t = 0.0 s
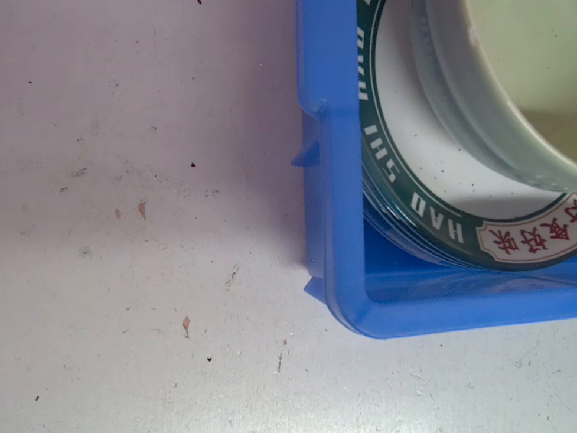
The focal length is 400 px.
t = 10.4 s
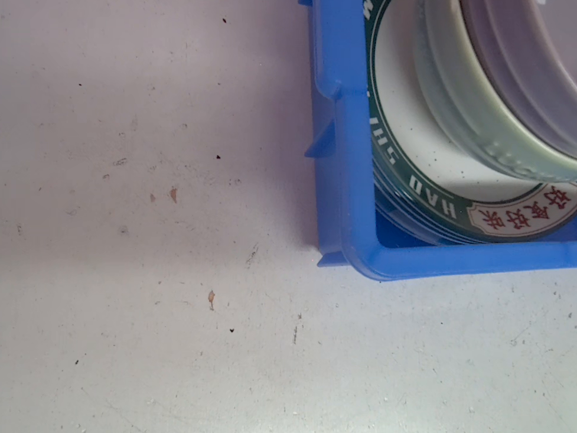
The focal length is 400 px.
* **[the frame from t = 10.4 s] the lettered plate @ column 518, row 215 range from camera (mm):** 244
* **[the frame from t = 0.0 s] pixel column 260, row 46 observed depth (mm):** 236
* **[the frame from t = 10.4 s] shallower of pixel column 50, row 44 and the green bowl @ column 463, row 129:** green bowl @ column 463, row 129
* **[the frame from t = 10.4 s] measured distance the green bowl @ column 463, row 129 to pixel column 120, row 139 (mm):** 195
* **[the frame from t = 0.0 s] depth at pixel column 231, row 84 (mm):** 231
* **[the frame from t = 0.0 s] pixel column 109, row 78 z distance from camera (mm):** 218
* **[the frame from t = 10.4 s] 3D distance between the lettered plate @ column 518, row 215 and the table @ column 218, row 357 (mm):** 202
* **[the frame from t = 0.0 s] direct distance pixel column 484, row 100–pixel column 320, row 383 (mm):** 165
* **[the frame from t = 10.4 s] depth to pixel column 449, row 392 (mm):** 264
